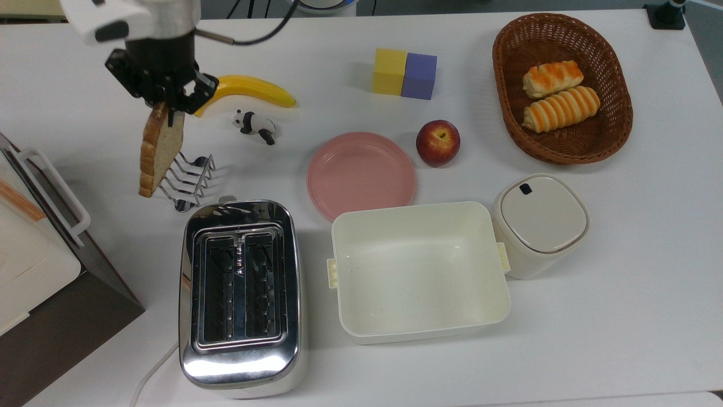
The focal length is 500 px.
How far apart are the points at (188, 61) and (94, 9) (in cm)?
11.5
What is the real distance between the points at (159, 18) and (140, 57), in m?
0.070
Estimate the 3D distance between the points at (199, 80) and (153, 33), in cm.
10.3
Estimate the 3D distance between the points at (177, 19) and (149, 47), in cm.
5.1
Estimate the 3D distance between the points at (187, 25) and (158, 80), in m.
0.115
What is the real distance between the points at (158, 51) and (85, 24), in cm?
7.8
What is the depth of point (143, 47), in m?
0.534
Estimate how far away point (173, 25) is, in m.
0.508
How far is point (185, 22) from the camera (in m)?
0.516
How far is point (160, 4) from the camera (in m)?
0.481
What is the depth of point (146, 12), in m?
0.484
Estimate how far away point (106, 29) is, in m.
0.479
